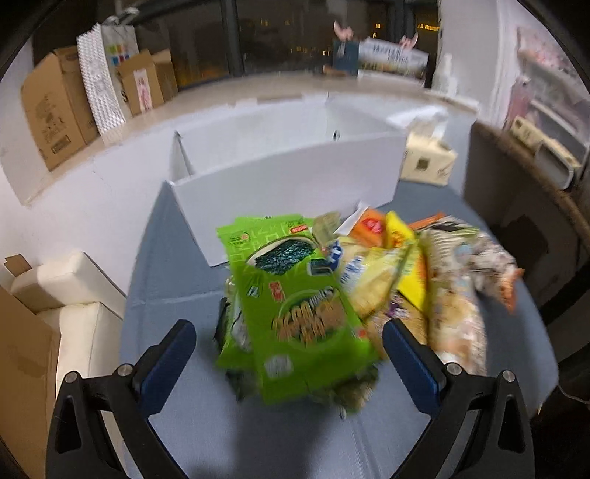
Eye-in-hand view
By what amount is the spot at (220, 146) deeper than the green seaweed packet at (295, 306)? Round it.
8 inches

